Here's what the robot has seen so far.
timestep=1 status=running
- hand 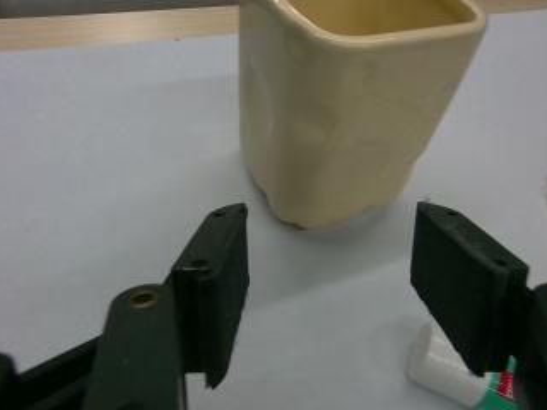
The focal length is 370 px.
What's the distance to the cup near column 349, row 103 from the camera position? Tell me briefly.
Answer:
About 132 millimeters.
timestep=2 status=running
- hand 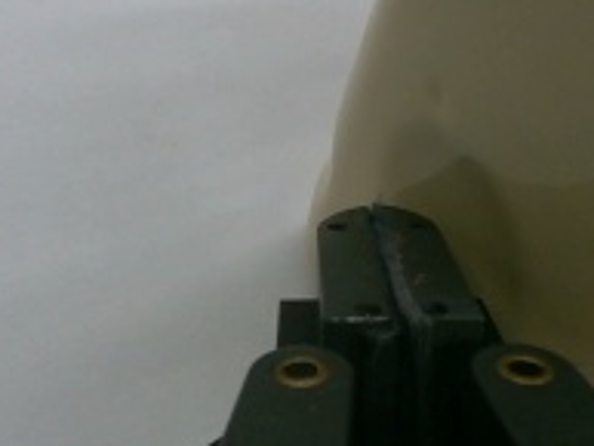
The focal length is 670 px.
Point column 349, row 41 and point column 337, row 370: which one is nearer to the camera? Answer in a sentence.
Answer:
That would be point column 337, row 370.
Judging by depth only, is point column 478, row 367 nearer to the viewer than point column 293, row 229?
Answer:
yes
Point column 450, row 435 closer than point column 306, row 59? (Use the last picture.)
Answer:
yes
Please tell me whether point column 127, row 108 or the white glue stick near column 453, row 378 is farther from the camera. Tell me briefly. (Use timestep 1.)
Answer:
Point column 127, row 108, by depth.
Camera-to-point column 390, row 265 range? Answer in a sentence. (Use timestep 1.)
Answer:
It's 196 millimeters away.
